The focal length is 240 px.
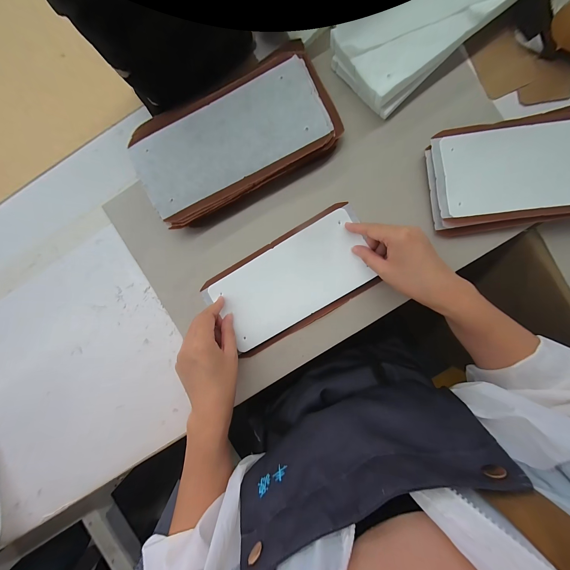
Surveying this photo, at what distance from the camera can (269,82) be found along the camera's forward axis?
0.31 meters

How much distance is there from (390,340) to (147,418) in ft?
1.57

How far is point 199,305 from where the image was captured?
1.177 ft

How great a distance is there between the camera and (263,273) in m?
0.36

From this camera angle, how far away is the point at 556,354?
0.26m

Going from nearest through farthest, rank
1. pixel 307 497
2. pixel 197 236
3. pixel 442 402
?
pixel 307 497 < pixel 442 402 < pixel 197 236

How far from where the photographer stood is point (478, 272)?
439 millimetres

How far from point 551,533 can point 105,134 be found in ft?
2.00

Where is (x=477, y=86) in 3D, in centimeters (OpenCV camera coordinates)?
(26.6, -27.4, 33.0)

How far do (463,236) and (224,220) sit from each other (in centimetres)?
34.1

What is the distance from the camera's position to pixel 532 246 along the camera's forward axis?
1.166 ft

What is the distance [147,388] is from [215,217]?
27.9 centimetres

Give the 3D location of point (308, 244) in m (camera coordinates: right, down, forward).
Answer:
(0.035, -0.060, 0.354)

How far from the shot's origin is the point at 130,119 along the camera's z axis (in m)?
0.36

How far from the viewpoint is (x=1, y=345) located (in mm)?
378

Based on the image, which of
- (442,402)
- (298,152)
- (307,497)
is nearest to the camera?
(307,497)

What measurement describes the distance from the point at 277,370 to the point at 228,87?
401mm

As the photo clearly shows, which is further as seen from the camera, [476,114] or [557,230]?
[557,230]

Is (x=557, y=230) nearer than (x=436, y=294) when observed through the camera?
No

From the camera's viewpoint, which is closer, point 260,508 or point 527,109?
point 260,508

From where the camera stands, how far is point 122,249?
1.185 ft

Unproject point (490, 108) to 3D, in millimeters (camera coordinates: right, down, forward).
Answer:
(283, -243, 330)
